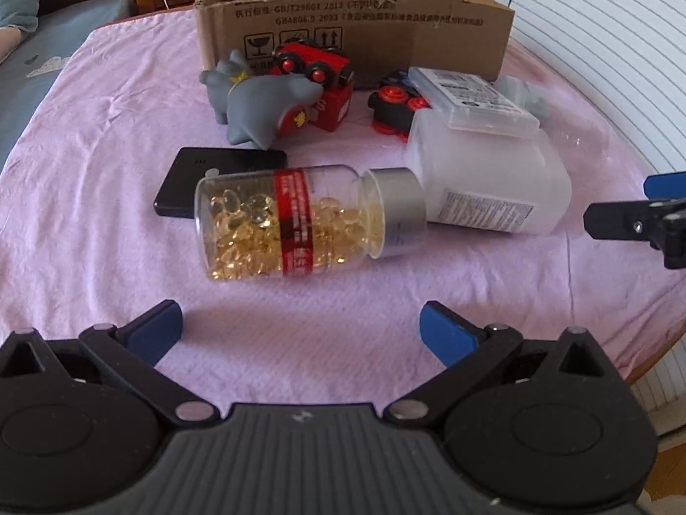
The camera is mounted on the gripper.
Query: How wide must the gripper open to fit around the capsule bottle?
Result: Approximately 42 millimeters.
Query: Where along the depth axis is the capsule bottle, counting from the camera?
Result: Approximately 135 millimeters.
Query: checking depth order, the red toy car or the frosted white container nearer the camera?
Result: The frosted white container.
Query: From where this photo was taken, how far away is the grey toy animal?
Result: Approximately 195 millimeters.
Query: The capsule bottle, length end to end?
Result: Approximately 91 millimeters.
